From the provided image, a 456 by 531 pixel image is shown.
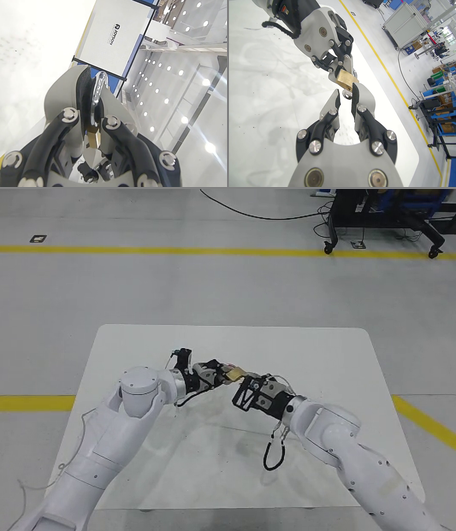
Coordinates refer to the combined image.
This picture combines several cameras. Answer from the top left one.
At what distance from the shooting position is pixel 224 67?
9139 millimetres

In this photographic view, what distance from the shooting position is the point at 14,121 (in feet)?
1.164

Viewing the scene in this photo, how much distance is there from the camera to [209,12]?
962.1cm

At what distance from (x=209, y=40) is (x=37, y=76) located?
11371 millimetres

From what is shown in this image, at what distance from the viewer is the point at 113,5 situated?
2740 mm

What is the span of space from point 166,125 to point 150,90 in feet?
9.163

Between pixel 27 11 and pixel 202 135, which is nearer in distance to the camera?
pixel 27 11

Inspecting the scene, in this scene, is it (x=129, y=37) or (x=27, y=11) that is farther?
(x=129, y=37)

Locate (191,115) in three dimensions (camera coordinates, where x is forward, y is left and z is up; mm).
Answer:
(9841, -4545, -1275)

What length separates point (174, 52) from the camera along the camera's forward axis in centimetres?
1197.2

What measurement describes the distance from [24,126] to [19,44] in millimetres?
299

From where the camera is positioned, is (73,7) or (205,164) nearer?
(73,7)

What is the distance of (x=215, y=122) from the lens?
28.721ft

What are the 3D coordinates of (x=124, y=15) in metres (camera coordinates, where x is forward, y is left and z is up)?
(2.781, -0.210, 1.404)

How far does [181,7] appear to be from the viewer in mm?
11413

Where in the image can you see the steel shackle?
[98, 93]

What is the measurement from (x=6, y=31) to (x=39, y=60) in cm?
14.0

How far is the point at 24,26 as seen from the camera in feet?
0.731
